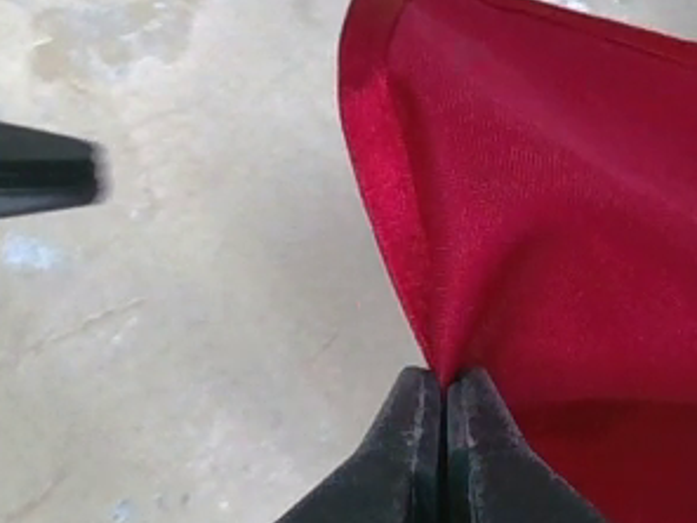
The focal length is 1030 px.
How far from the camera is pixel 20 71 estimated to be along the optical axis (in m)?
0.345

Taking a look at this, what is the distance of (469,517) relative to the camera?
0.090 m

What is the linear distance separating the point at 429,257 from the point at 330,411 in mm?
151

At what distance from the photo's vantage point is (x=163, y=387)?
0.317m

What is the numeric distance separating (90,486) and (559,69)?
0.715ft

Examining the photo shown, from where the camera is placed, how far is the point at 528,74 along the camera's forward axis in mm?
164

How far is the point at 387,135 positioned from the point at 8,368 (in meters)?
0.215

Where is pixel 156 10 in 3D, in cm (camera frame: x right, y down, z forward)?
(-5.9, -7.8, 33.0)

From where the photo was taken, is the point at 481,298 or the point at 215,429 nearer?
the point at 481,298

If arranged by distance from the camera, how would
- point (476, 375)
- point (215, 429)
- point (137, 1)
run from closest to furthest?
point (476, 375), point (215, 429), point (137, 1)

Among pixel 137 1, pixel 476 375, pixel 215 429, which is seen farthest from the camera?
pixel 137 1

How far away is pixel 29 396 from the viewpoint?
332 millimetres

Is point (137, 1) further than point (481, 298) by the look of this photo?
Yes

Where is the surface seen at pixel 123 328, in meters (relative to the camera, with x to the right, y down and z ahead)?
(-0.068, 0.021, 0.323)

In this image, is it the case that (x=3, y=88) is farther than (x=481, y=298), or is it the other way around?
(x=3, y=88)

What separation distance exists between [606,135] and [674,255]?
2.3 centimetres

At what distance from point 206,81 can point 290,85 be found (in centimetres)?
2.8

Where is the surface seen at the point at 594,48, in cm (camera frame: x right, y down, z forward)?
(4.0, -3.5, 16.4)

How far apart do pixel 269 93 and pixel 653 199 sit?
0.178 metres

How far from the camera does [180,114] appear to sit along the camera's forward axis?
32.3 cm

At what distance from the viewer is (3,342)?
33.7 centimetres

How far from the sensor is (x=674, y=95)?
0.541 feet

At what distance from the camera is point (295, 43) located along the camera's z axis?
31.2 centimetres
